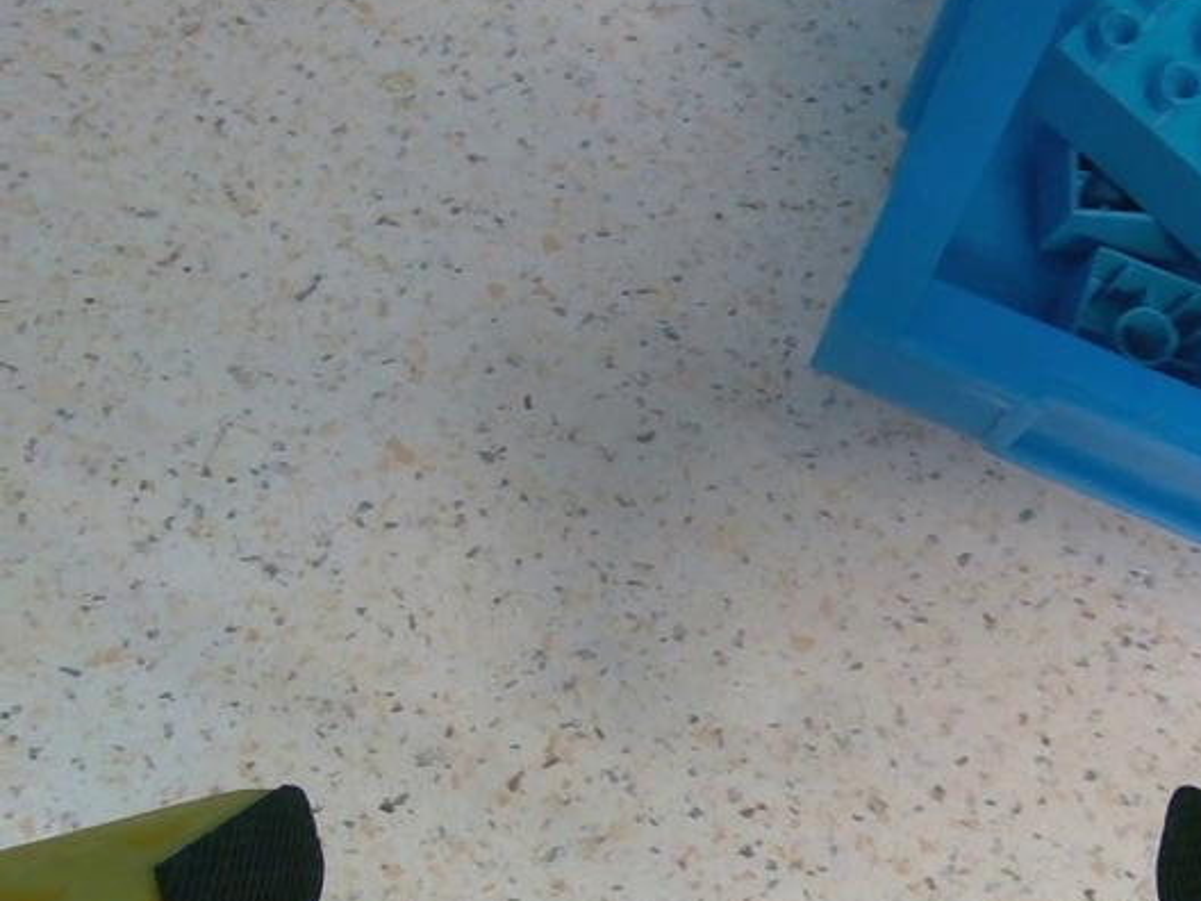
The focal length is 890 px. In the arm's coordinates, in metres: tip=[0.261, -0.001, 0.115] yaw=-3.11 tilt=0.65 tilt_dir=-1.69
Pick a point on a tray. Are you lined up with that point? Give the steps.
Tray: pixel (1070, 415)
Spot straight below the gripper: (691, 747)
Offset right in the image ≈ 0.065 m
Offset up in the image ≈ 0.062 m
Image right, in the arm's axes = (cos(yaw), sin(yaw)) = (cos(-3.11), sin(-3.11)) = (-1.000, -0.032)
Image up, in the arm's axes = (-sin(yaw), cos(yaw)) = (0.032, -1.000)
Move = offset right * image right + offset up * image up = 0.065 * (-1.000, -0.032) + 0.062 * (0.032, -1.000) = (-0.063, -0.064) m
New position = tip + move = (0.261, -0.001) + (-0.063, -0.064) = (0.198, -0.065) m
Distance to move = sqrt((-0.063)^2 + (-0.064)^2) = 0.090 m
Lined up (within 0.02 m)? 0.090 >= 0.02, so no
